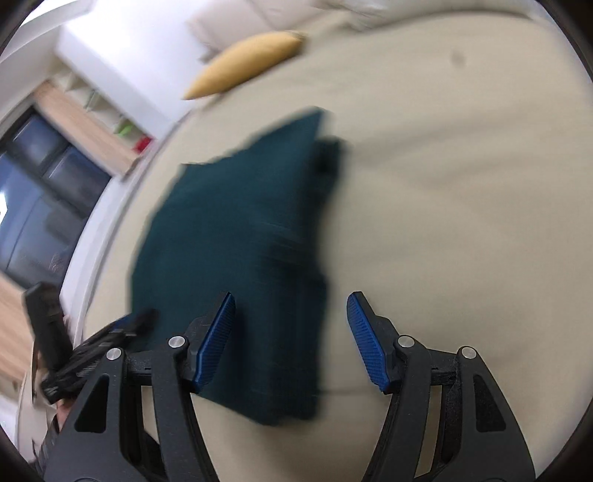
the surface at (368,232) z-depth (centimetres): 15.0
the surface at (163,73) observed depth (centimetres): 143.1
the surface at (314,310) z distance from camera (centimetres): 13.8
nearer to lens (the surface at (146,128) / the surface at (351,280)): surface at (351,280)
range offset the surface at (140,90) behind the surface at (375,340) (centimetres): 127.9
